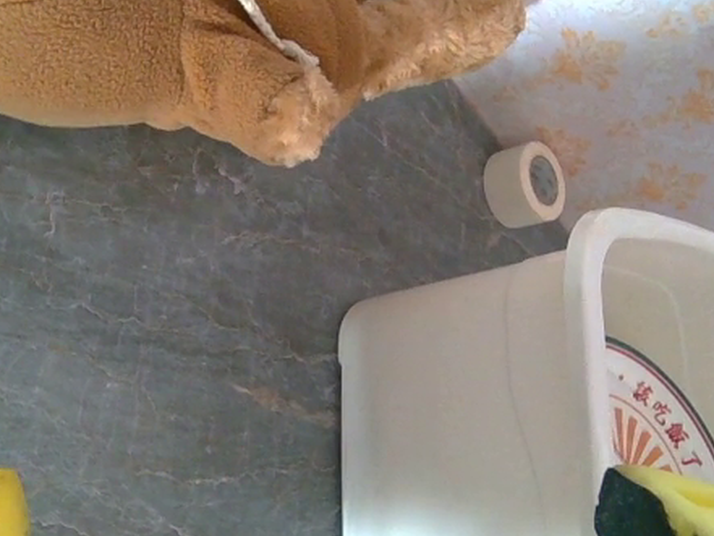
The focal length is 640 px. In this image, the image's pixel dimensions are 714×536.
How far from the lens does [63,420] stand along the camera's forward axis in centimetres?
28.4

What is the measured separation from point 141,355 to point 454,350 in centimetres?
15.8

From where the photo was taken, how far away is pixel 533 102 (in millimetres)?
525

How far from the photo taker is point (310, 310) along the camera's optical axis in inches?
15.48

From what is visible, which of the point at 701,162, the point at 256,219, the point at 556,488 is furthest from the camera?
the point at 701,162

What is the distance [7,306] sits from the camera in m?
0.273

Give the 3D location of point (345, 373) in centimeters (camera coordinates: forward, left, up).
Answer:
(39.2, 0.8, -6.4)

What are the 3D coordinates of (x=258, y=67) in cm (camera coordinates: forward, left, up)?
(24.9, 3.9, 8.0)

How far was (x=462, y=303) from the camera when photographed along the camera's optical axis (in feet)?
1.088

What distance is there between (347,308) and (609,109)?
0.267 m

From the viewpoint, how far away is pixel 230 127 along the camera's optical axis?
0.847 ft

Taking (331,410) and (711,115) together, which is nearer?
(331,410)

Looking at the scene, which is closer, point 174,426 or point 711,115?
point 174,426

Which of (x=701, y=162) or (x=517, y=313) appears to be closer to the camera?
(x=517, y=313)

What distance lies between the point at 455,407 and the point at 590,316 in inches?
3.52

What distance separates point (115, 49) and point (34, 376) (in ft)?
0.490

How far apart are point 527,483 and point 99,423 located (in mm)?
198

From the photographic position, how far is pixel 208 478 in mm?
330

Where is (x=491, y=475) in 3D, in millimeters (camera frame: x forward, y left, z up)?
(300, -61, -96)

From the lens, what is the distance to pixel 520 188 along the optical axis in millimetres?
518

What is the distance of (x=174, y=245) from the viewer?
1.098ft

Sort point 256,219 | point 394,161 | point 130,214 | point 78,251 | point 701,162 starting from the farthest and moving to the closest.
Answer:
point 701,162
point 394,161
point 256,219
point 130,214
point 78,251

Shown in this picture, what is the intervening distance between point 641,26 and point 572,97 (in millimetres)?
76
